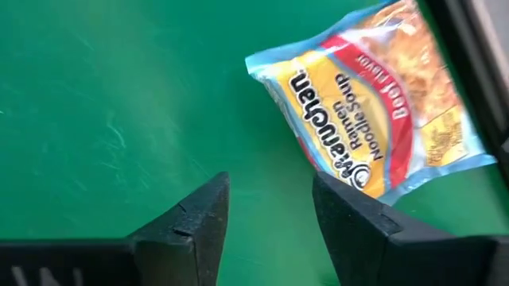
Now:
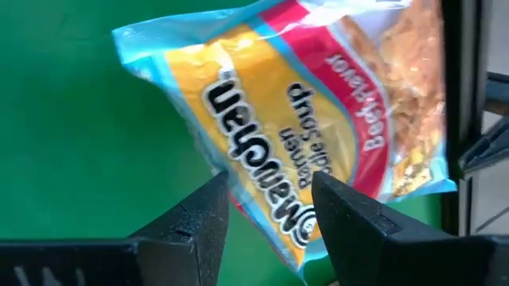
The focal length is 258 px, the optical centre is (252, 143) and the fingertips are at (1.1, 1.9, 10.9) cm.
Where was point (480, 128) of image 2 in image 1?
out of view
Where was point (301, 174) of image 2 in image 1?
[351, 138]
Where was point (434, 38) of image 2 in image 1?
[427, 41]
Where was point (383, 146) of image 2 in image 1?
[407, 115]
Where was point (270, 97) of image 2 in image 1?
[325, 83]
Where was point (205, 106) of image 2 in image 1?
[290, 88]
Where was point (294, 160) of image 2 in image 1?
[345, 125]
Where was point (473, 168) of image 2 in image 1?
out of view
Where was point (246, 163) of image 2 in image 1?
[314, 123]
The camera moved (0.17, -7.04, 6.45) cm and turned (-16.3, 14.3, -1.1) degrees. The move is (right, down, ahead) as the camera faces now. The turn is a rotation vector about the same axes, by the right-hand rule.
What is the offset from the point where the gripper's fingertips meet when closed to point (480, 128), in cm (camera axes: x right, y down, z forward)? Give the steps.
Match in image 1: out of view, so can't triangulate
Depth ≈ 17.3 cm
Right of the camera ≈ 15.6 cm
Down from the camera ≈ -1.0 cm
Offset = (right, down, depth) - fingertips = (15.6, -1.0, 17.3) - (1.1, 1.9, 10.9) = (14.5, -2.9, 6.4) cm
Would the fingertips close on that exact spot? no
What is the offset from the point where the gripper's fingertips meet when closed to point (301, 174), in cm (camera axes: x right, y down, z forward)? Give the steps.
Match in image 1: (351, 138)
Lens distortion: small
With the camera's turn undone = (351, 138) rotated by (16.3, -14.3, 1.1) degrees = (285, 66)
Shift in y = 66 - 174 = -108 px
Pixels from centre = 66 - 143 = -77 px
Depth = (focal length · move down - pixels from centre · move ahead) / shift = (258 · (-7.04) - (-77) · 6.45) / (-108) = (-1816.32 - (-496.65)) / (-108) = -1319.67 / (-108) = 12.2 cm
Right of the camera = (x - centre x) · depth / focal length = (301 - 252) · 12.2 / 258 = 2.3 cm
Down from the camera = (y - centre y) · depth / focal length = (174 - 143) · 12.2 / 258 = 1.5 cm
Offset = (right, down, depth) - fingertips = (2.3, 1.5, 12.2) - (1.1, 1.9, 10.9) = (1.2, -0.4, 1.3) cm
Would the fingertips close on that exact spot? maybe
